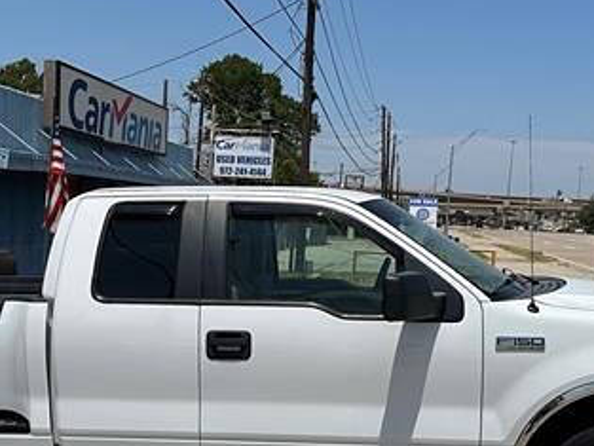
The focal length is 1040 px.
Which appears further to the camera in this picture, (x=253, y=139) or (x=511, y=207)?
(x=511, y=207)

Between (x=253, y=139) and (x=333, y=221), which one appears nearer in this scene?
(x=333, y=221)

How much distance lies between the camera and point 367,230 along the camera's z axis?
5.01 m

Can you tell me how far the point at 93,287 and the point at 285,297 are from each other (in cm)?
92

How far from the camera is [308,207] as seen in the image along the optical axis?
5065 millimetres

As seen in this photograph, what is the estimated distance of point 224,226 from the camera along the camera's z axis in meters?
5.02

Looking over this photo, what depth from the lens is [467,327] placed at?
478 cm

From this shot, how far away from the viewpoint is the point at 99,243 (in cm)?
504

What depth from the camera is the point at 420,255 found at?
4932 millimetres

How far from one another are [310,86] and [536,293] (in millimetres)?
20648

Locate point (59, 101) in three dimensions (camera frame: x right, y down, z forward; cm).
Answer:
(-382, -195, 1688)

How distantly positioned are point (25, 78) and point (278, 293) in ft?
258

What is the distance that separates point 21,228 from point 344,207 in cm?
1463

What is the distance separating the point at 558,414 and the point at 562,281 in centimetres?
123

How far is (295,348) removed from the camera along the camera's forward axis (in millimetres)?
4781

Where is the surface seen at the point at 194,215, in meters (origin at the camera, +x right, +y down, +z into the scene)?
(-0.50, -0.03, 5.05)

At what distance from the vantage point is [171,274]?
16.2ft

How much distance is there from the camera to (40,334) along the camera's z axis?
489cm

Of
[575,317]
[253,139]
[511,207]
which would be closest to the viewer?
[575,317]

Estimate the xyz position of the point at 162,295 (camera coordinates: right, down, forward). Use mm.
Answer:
(-640, 343, 4927)

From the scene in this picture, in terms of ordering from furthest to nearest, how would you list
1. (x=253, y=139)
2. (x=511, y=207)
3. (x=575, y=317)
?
(x=511, y=207) → (x=253, y=139) → (x=575, y=317)

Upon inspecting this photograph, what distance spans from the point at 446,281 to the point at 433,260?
13 centimetres
